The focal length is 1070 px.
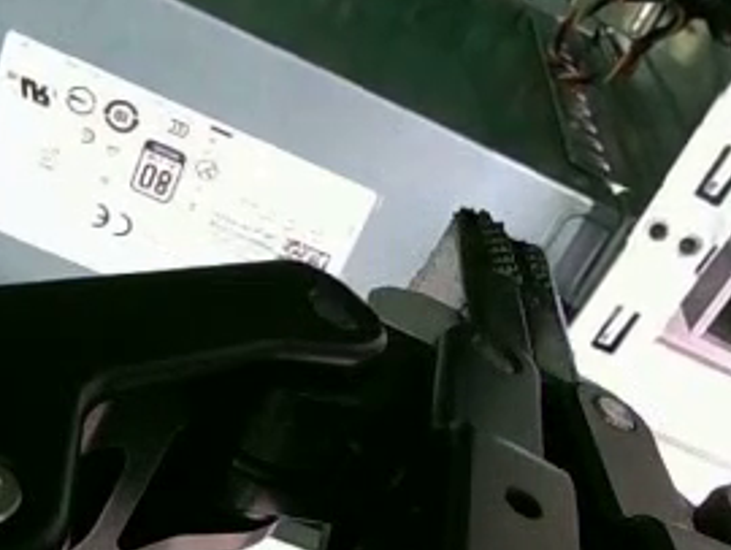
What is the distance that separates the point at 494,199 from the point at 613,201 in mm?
25

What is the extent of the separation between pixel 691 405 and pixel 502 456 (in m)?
0.350

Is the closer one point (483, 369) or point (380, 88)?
point (483, 369)

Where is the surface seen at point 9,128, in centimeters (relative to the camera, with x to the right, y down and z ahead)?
(-7.0, -2.9, 21.7)

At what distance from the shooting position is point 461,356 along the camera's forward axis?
121mm

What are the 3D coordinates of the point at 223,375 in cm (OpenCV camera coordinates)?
(-1.3, 1.0, 10.2)

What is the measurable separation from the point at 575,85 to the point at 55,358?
0.210 meters

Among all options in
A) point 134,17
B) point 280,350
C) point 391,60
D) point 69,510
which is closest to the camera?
point 69,510

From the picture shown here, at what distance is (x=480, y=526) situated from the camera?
86mm

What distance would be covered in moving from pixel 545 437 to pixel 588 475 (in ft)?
0.035

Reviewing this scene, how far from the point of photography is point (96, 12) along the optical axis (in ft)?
0.675

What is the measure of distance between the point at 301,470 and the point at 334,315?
1.7 centimetres

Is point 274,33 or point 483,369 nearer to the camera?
point 483,369

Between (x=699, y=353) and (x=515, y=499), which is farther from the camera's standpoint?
(x=699, y=353)

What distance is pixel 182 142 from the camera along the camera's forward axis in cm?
21.7

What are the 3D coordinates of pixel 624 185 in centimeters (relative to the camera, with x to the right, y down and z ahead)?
(5.6, -1.9, 23.0)

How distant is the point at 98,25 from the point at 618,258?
108 millimetres

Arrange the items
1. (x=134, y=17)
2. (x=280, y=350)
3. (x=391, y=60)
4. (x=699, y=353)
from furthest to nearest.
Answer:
(x=699, y=353)
(x=391, y=60)
(x=134, y=17)
(x=280, y=350)

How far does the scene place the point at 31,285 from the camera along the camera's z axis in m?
0.099

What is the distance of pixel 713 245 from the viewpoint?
0.666ft

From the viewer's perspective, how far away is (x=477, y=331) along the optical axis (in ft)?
0.424

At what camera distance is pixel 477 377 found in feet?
0.383

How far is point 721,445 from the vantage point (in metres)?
0.434
